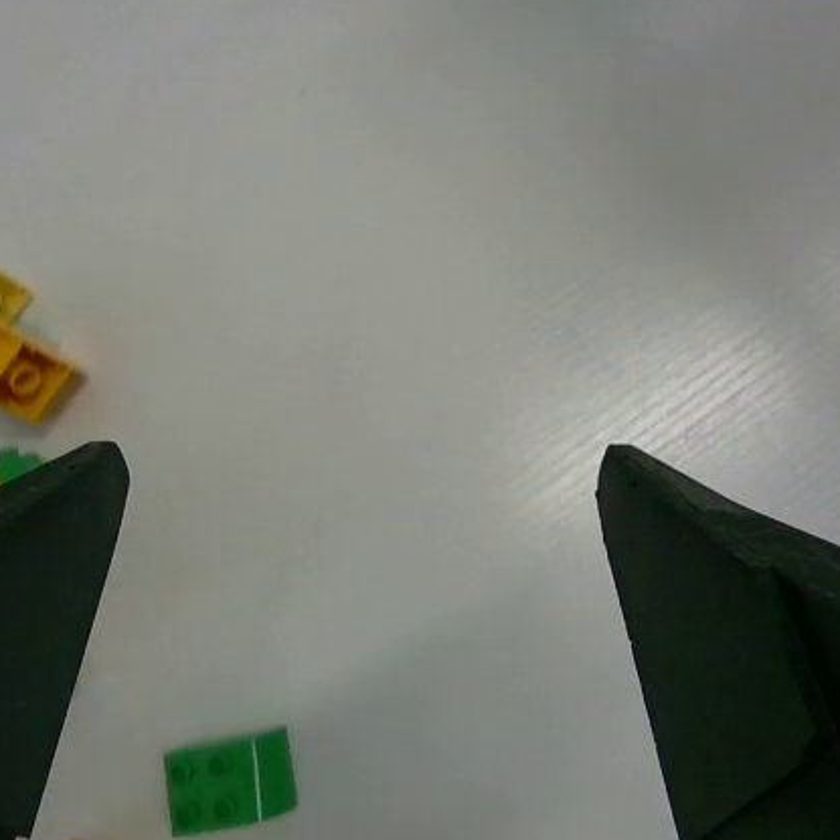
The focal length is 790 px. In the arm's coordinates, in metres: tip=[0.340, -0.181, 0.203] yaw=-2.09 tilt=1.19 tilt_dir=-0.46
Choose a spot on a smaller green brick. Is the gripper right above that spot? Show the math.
Smaller green brick: pixel (227, 784)
Spot straight below the gripper: (450, 547)
Error right in the picture: about -0.089 m
Error up in the picture: about -0.092 m
Picture right, in the arm's axes = (cos(yaw), sin(yaw)) = (cos(-2.09), sin(-2.09)) = (-0.496, -0.868)
Picture up, in the arm's axes = (-sin(yaw), cos(yaw)) = (0.868, -0.496)
Move = error right * picture right + error up * picture up = -0.089 * (-0.496, -0.868) + (-0.092) * (0.868, -0.496) = (-0.036, 0.123) m
Target = tip + move = (0.340, -0.181) + (-0.036, 0.123) = (0.304, -0.058) m
Distance to move = sqrt((-0.036)^2 + 0.123^2) = 0.128 m
Lined up (within 0.02 m)? 0.128 >= 0.02, so no
